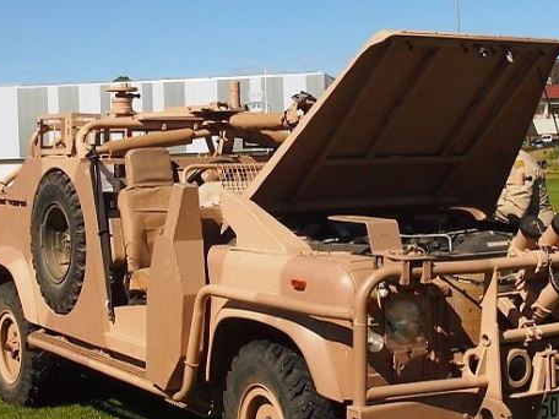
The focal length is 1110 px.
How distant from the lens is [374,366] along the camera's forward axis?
4806 millimetres

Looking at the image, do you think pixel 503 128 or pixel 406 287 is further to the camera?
pixel 503 128

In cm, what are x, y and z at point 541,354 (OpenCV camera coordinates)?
(119, 66, 496)

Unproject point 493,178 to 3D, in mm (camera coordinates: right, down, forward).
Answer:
(1359, -199, 6992)

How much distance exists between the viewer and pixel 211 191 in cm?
647

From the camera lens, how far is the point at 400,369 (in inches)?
191

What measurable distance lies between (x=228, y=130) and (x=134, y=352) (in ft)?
6.26

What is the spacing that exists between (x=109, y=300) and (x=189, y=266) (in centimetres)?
114

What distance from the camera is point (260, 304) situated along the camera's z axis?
5161mm

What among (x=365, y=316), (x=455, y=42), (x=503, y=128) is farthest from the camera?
(x=503, y=128)

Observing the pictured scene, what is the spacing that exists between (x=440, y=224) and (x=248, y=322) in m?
1.74

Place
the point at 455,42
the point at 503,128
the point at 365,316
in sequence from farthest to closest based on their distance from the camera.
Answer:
the point at 503,128, the point at 455,42, the point at 365,316

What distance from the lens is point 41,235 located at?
24.1ft

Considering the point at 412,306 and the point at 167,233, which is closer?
the point at 412,306

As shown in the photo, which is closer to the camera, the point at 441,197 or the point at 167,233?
the point at 167,233

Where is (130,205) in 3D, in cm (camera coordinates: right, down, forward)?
(-90, -2, 671)

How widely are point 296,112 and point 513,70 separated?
147 centimetres

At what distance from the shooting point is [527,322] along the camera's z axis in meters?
5.02

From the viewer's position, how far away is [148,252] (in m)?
6.82

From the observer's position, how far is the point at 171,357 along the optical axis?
5855 mm

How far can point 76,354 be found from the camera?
704 cm

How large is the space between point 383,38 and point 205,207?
1.54m

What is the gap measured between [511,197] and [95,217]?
4.32 metres
